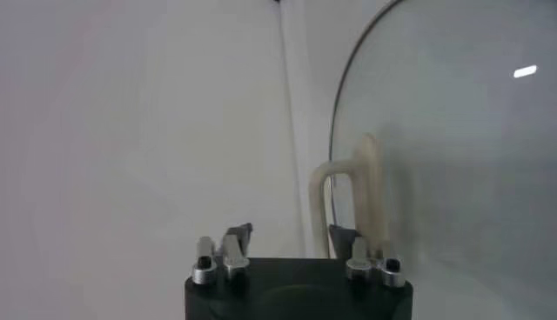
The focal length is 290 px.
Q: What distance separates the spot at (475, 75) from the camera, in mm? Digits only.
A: 144
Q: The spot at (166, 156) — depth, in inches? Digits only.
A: 20.4
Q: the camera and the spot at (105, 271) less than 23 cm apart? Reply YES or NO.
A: NO
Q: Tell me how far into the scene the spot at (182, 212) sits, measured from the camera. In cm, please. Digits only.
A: 52.4
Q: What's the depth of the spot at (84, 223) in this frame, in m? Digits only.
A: 0.498
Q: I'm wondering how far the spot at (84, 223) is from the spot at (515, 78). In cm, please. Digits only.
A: 59.9
